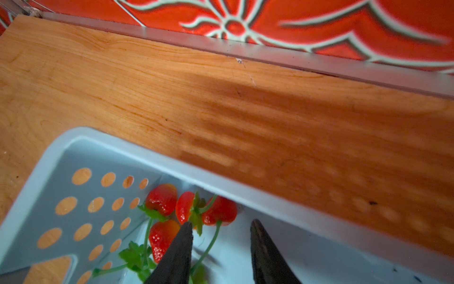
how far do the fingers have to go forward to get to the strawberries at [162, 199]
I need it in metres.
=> Around 0.031 metres to go.
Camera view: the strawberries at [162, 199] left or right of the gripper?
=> From what I can see, left.
